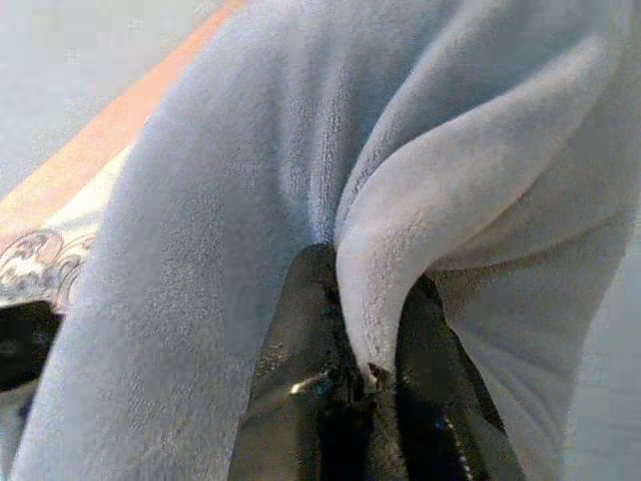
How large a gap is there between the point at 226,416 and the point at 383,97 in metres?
0.075

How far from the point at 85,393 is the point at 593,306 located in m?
0.127

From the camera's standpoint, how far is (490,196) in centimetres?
7.2

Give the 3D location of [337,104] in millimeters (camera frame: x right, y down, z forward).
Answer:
(4, -31, 93)

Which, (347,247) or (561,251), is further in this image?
(561,251)

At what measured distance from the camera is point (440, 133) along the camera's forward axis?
3.02 inches

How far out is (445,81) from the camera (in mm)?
84

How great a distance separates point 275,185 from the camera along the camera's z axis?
0.322 feet

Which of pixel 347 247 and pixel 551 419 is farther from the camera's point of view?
pixel 551 419

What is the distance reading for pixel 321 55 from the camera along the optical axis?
0.097 meters

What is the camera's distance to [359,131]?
0.304ft

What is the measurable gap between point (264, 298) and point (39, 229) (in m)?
0.656

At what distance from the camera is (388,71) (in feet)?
0.300

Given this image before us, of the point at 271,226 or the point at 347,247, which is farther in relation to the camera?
the point at 271,226

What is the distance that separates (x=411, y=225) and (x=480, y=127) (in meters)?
0.025

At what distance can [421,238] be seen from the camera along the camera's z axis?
6.5 centimetres

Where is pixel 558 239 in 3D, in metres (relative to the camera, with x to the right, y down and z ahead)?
(0.060, 0.001, 0.103)

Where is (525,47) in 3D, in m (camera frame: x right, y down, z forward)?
(0.043, -0.040, 0.084)

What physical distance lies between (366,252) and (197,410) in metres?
0.046

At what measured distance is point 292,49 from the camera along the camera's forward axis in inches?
3.97

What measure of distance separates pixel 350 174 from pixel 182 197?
4.0 centimetres
